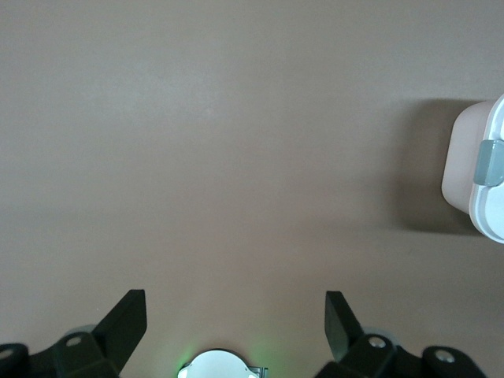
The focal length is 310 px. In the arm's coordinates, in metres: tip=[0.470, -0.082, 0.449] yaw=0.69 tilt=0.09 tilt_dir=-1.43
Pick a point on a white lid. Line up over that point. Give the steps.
White lid: pixel (487, 196)
Going straight down, the gripper lands at: (260, 185)
Offset right in the picture: about 0.334 m
Offset up in the picture: about 0.004 m
Picture right, in the arm's axes = (cos(yaw), sin(yaw)) = (cos(0.69), sin(0.69)) = (0.771, 0.637)
Picture up, in the arm's axes = (-sin(yaw), cos(yaw)) = (-0.637, 0.771)
Move = offset right * picture right + offset up * picture up = 0.334 * (0.771, 0.637) + 0.004 * (-0.637, 0.771) = (0.255, 0.216) m
New position = tip + move = (0.470, -0.082) + (0.255, 0.216) = (0.725, 0.134) m
Length of the move = sqrt(0.255^2 + 0.216^2) = 0.334 m
Lined up before the move (within 0.02 m)? 0.334 >= 0.02, so no
